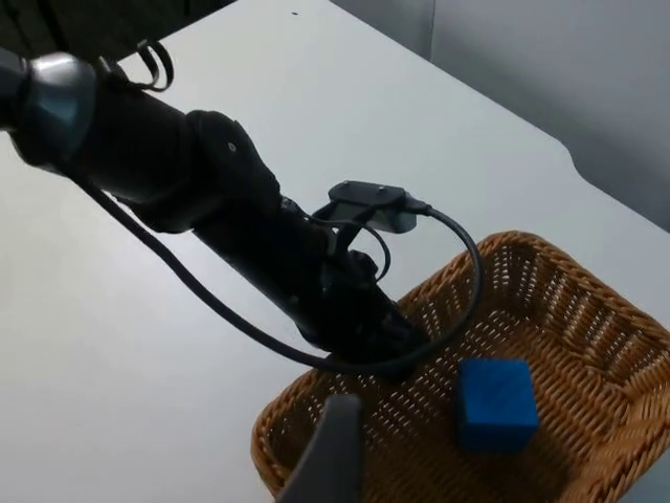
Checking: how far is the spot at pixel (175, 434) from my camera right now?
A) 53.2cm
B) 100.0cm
A

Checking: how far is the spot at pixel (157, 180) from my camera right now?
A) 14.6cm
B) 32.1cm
B

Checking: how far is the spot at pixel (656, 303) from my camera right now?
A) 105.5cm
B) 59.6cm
B

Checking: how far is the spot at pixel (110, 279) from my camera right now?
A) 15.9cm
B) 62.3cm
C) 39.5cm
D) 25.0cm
B

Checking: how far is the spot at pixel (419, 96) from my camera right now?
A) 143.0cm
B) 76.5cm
B

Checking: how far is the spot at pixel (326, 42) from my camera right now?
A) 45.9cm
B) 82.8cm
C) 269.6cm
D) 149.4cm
B

